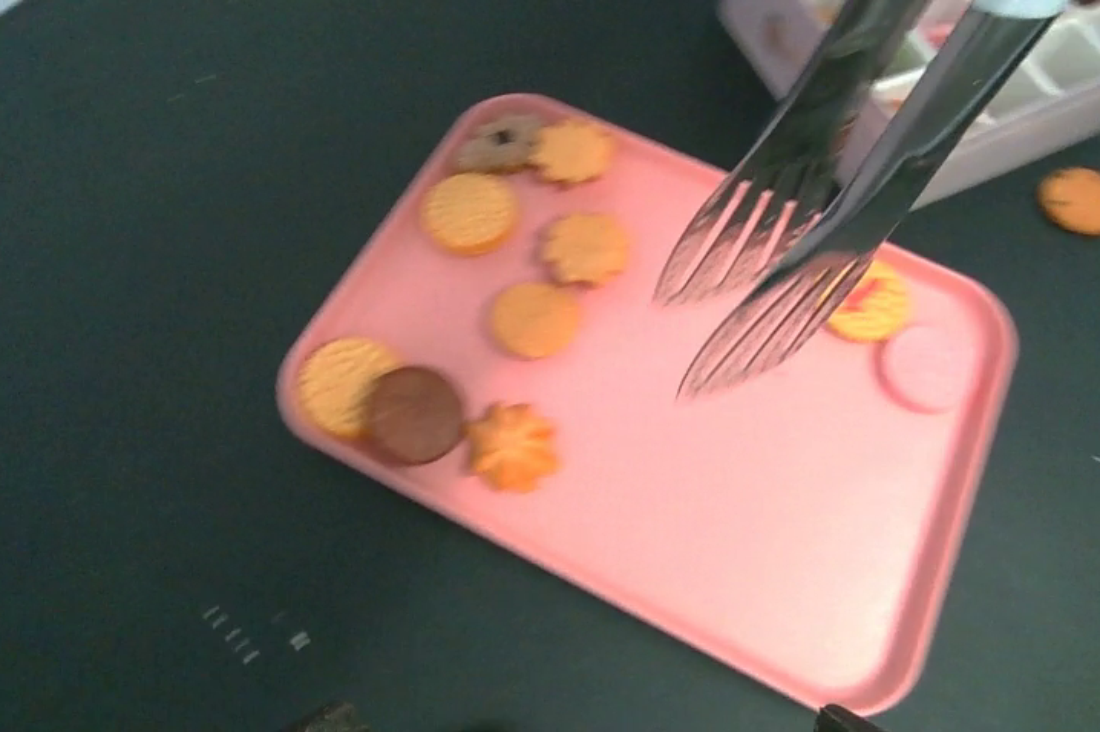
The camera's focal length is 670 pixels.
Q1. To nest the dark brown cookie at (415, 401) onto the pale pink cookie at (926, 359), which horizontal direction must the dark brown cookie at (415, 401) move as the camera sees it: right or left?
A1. right

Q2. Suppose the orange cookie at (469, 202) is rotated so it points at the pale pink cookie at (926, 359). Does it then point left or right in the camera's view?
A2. right

